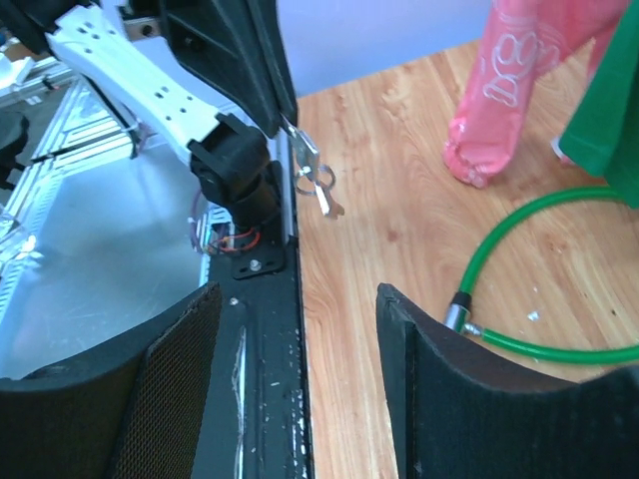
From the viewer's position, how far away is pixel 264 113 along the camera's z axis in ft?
0.62

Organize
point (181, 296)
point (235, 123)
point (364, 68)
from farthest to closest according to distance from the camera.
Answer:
point (364, 68) → point (181, 296) → point (235, 123)

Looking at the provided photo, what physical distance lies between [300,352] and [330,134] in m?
0.35

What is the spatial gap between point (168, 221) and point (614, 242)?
56.8 cm

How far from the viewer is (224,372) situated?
463 millimetres

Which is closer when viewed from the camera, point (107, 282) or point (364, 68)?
point (107, 282)

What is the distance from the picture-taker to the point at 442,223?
1.626 feet

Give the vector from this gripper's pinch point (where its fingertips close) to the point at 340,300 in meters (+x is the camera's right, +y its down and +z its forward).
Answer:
(0.031, 0.049, 0.328)

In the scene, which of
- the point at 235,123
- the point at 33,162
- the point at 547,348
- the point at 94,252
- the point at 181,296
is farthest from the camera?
the point at 33,162

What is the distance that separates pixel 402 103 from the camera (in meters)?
0.65

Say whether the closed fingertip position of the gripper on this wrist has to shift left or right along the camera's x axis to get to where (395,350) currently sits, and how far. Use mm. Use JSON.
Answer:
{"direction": "right", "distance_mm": 26}

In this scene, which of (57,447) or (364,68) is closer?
(57,447)

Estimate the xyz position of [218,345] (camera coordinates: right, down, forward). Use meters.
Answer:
(-0.115, 0.120, 0.485)

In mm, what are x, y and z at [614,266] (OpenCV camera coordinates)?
(280, 26, 406)

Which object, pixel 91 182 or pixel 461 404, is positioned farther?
pixel 91 182

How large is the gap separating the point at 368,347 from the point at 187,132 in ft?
0.98

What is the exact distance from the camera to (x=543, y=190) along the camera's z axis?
48.0 cm

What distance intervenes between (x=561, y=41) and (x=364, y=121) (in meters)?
0.30

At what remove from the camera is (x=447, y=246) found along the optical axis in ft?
1.56

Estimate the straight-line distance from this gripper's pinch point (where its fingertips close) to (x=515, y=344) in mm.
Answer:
303

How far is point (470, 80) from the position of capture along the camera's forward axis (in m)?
0.46

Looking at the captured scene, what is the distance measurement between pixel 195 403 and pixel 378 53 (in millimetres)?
727

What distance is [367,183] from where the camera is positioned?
0.57 m

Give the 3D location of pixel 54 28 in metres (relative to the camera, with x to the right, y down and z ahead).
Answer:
(-0.279, -0.222, 0.444)

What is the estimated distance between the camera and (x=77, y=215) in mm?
737

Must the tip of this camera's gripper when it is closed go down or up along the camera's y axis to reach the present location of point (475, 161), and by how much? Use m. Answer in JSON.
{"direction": "up", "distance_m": 0.106}

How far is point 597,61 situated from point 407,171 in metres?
0.23
